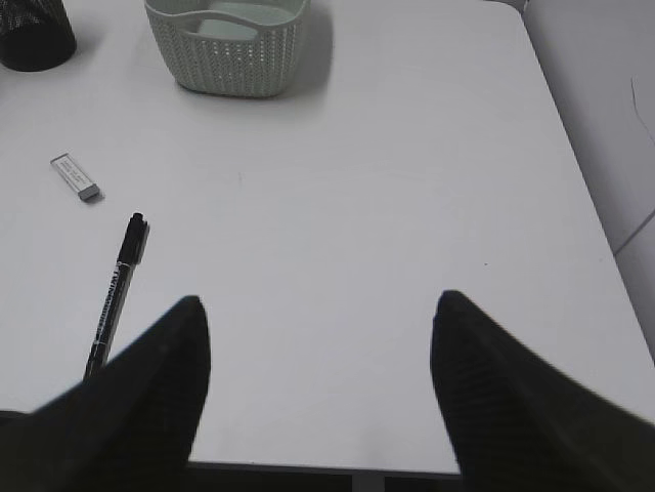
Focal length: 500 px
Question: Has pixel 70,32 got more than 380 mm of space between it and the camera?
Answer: yes

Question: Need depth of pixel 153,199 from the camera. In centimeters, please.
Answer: 42.2 cm

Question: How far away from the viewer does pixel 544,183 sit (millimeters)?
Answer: 468 mm

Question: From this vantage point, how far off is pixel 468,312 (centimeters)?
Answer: 10.6 cm

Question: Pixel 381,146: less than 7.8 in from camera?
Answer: no

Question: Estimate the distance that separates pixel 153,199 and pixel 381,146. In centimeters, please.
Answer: 21.3 cm

